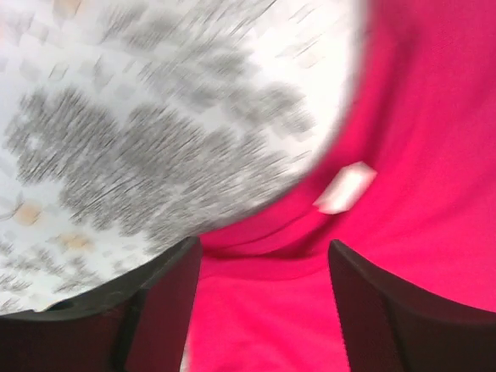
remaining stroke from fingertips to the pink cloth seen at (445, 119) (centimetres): 6.8
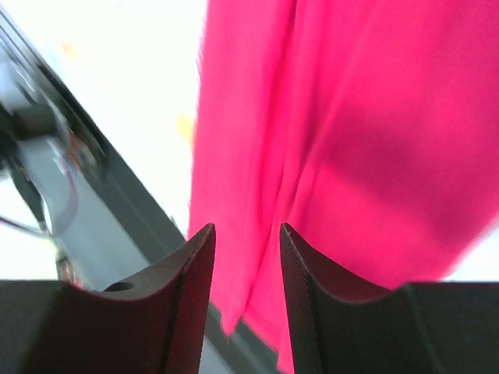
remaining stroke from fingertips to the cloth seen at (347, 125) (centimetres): 5.9
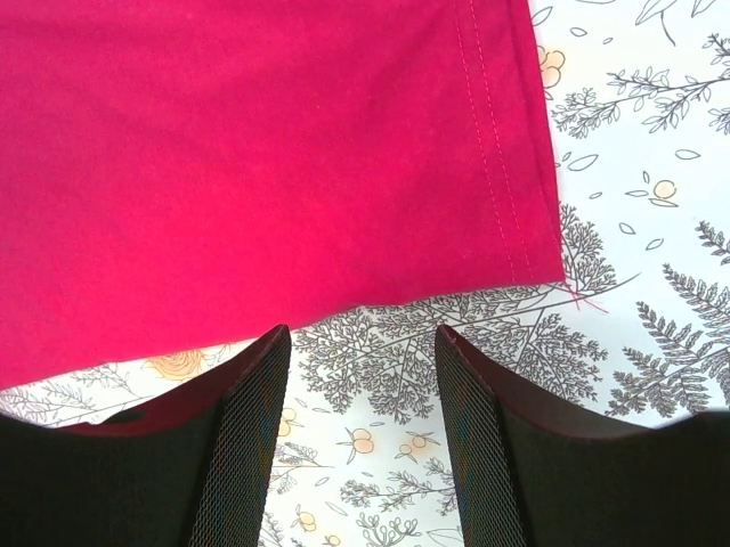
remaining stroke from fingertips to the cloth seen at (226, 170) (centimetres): 9.6
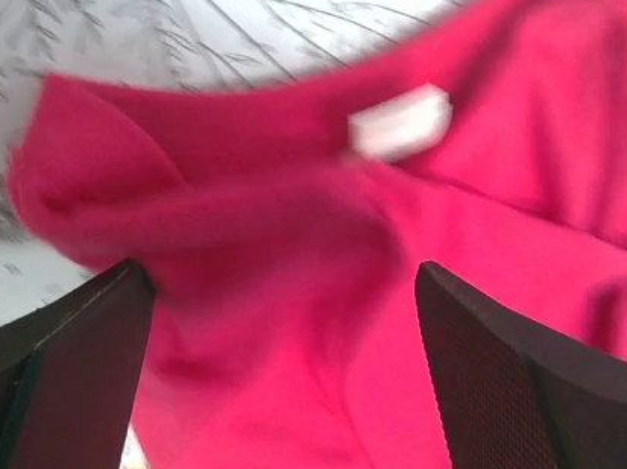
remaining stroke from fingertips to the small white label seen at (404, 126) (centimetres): 3.8
